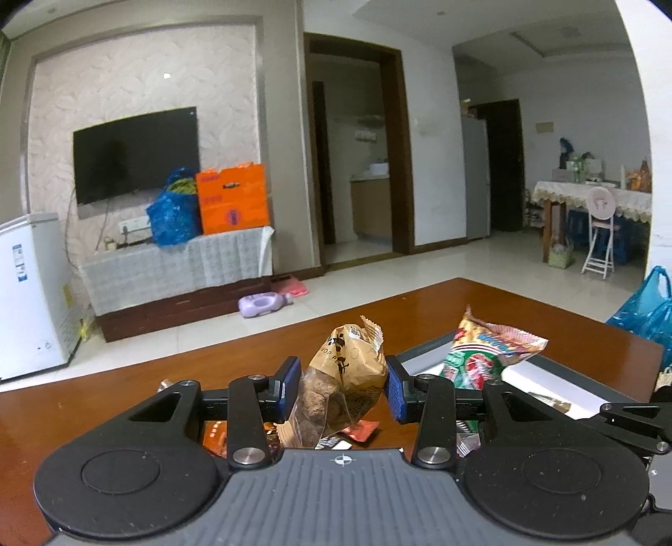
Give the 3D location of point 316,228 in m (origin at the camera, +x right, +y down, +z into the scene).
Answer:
(-0.216, -0.471, 2.492)

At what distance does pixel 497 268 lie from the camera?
2469 mm

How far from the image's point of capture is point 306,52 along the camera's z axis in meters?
2.032

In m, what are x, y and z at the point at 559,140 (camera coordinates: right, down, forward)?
(3.066, -2.087, 3.310)

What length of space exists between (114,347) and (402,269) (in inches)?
88.64

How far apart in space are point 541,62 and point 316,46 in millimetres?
3443

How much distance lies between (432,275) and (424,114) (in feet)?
5.624

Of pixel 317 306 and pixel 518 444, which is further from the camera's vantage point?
pixel 317 306

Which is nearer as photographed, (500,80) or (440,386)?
(440,386)

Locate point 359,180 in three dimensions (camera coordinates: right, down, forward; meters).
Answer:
(0.199, -1.321, 3.757)

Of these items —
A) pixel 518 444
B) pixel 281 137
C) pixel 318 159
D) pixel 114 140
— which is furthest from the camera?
pixel 318 159

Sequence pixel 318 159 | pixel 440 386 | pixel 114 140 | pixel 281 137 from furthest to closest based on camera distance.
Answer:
pixel 318 159, pixel 281 137, pixel 114 140, pixel 440 386

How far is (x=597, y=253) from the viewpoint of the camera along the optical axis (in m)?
2.388

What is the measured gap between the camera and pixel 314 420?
131 millimetres

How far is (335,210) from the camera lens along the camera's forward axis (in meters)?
3.927

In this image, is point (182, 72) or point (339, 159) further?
point (339, 159)

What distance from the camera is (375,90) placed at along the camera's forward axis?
3.719 metres

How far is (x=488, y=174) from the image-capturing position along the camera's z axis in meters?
3.442

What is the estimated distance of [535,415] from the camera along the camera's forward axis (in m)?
0.074

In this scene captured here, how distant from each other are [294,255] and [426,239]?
143.2 cm

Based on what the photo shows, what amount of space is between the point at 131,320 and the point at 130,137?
123.6 cm

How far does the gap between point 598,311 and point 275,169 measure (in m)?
2.451

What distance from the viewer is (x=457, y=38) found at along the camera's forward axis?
8.294 feet
